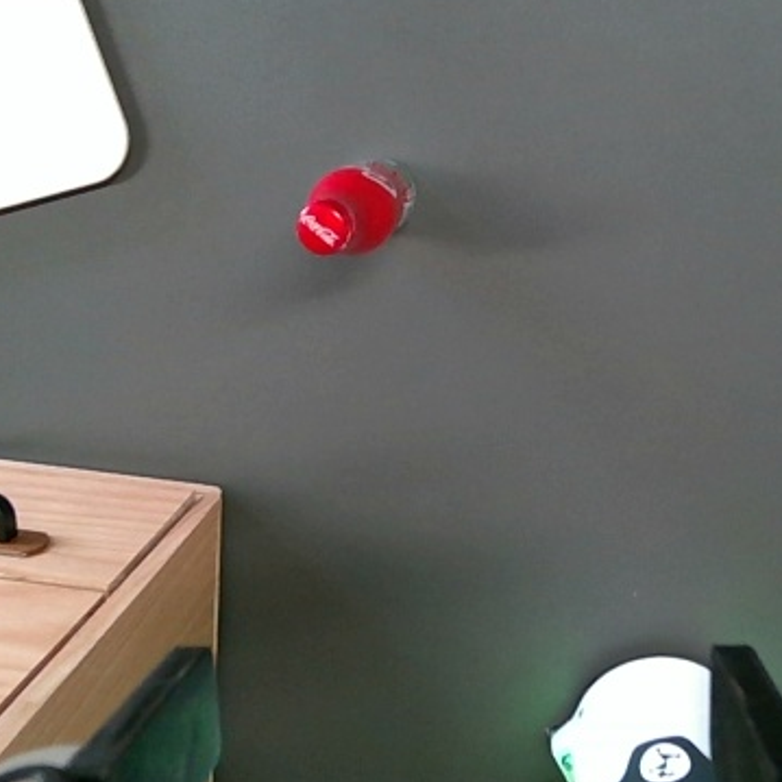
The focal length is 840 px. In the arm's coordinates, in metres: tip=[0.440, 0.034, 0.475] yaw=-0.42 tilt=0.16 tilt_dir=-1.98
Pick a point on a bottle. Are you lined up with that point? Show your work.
Bottle: pixel (358, 203)
Spot straight below the gripper: (492, 262)
Error right in the image ≈ -0.072 m
Error up in the image ≈ 0.056 m
Image right, in the arm's axes = (cos(yaw), sin(yaw)) = (cos(-0.42), sin(-0.42)) = (0.913, -0.408)
Image up, in the arm's axes = (-sin(yaw), cos(yaw)) = (0.408, 0.913)
Move = error right × image right + error up × image up = -0.072 × (0.913, -0.408) + 0.056 × (0.408, 0.913) = (-0.043, 0.081) m
Target = tip + move = (0.440, 0.034) + (-0.043, 0.081) = (0.397, 0.115) m
Distance to move = √((-0.043)² + 0.081²) = 0.092 m
Lined up (within 0.02 m)? 0.092 ≥ 0.02, so no
